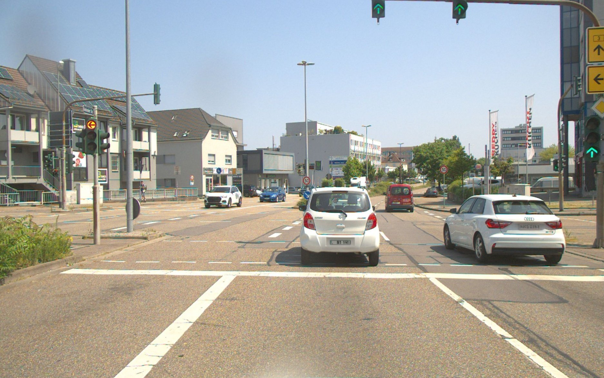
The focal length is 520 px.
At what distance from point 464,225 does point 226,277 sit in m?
6.16

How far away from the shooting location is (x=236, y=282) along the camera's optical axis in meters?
8.53

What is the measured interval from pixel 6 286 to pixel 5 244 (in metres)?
0.80

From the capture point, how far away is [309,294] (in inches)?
302

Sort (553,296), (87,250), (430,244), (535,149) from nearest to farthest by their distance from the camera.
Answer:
(553,296) < (87,250) < (430,244) < (535,149)

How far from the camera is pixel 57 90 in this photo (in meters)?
47.7

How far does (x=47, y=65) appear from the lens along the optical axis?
4994 cm

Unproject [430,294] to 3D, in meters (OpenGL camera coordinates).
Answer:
(1.88, -1.48, -7.63)

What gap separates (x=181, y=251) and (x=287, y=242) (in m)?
3.23

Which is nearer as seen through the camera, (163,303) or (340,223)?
(163,303)

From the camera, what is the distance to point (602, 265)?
10.7 metres

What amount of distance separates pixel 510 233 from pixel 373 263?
9.08ft

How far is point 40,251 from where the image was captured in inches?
378

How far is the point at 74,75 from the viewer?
167 feet

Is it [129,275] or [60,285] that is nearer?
[60,285]

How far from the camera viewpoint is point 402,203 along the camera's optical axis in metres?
33.6

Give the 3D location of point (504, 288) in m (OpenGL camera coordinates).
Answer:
(3.15, -1.48, -8.12)

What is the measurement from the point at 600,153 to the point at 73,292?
43646 millimetres

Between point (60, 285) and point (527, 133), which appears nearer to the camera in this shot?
point (60, 285)

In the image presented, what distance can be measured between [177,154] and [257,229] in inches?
2227

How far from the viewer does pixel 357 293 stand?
302 inches

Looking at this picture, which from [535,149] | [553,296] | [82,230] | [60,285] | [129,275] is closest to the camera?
[553,296]

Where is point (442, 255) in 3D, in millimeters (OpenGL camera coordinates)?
(3309, -1495, -12212)
